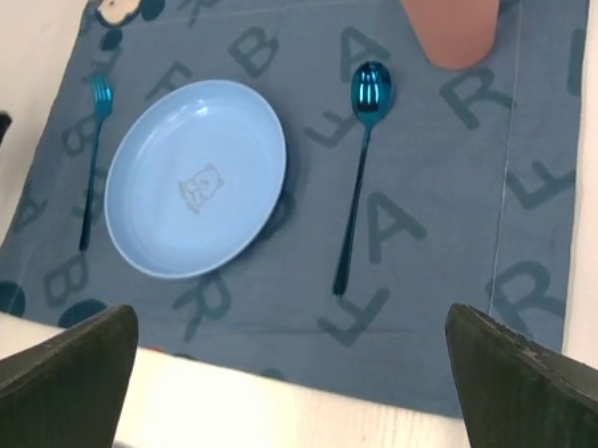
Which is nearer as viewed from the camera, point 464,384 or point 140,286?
point 464,384

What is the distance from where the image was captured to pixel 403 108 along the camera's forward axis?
0.459 m

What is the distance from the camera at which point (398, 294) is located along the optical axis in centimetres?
40.8

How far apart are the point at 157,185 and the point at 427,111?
0.274m

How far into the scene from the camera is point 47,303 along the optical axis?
1.777 ft

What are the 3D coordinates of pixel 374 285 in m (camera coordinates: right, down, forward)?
(0.060, 0.049, 0.418)

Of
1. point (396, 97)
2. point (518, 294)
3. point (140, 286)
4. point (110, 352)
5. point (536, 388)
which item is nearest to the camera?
point (536, 388)

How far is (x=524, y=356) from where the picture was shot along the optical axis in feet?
0.339

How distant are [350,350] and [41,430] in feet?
1.087

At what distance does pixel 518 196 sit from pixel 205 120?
0.307 m

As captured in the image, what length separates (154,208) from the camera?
0.525m

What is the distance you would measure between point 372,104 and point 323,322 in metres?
0.191

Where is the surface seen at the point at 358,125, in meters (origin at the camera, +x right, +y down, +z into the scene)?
(0.053, -0.088, 0.468)

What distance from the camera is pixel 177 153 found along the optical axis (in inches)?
21.06

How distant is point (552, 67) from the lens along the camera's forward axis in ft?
1.382

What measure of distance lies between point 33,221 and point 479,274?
0.481 metres

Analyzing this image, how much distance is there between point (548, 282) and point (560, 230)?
4.0 cm

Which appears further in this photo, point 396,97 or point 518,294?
point 396,97

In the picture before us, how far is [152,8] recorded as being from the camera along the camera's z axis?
2.070 feet

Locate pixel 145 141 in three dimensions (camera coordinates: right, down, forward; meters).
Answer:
(-0.159, -0.085, 0.543)

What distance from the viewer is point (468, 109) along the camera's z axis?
1.427ft

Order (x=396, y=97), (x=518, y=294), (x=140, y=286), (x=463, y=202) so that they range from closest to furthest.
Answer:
1. (x=518, y=294)
2. (x=463, y=202)
3. (x=396, y=97)
4. (x=140, y=286)

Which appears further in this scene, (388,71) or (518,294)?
(388,71)
